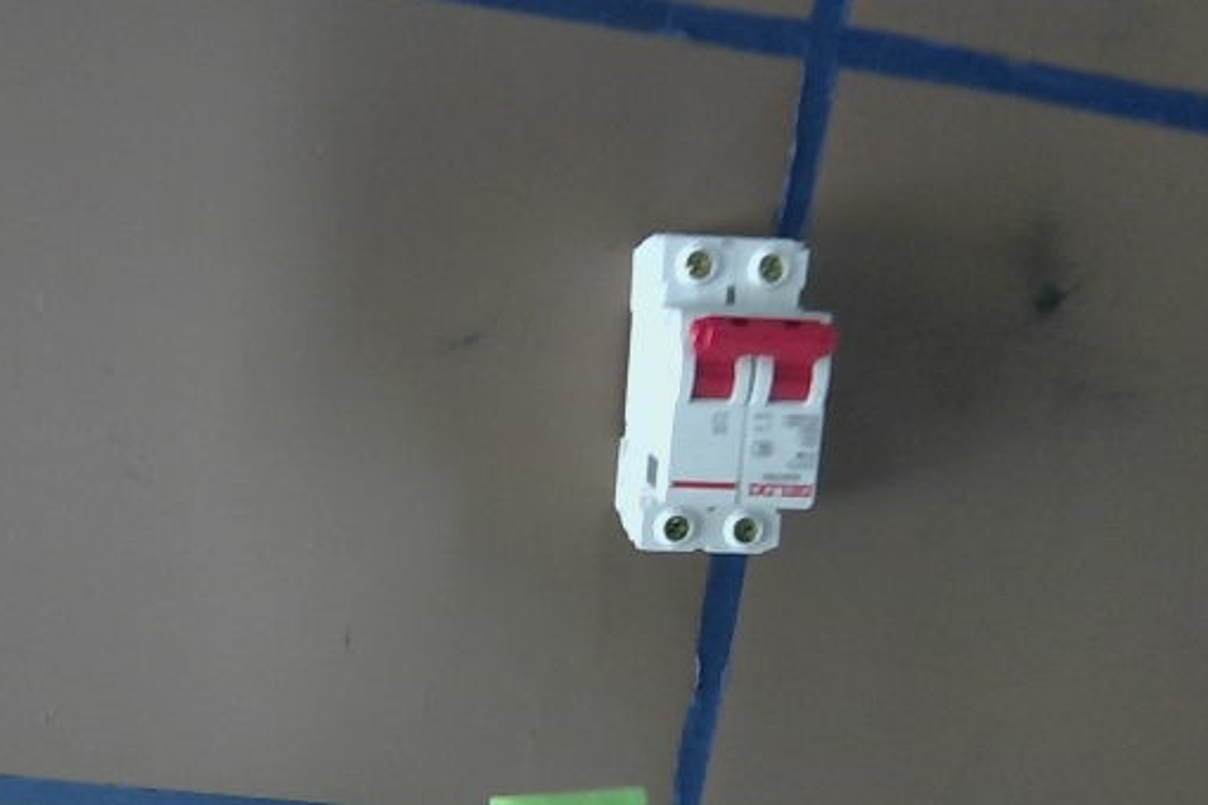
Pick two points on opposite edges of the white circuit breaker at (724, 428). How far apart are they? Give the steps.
Real span ≈ 7.6 cm
Edges: (715, 550), (739, 238)
Span in pixels = √((739 - 715)² + (550 - 238)²) = 313 px
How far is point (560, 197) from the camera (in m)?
0.294
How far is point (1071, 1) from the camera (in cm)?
29.2
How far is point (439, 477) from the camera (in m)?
0.307
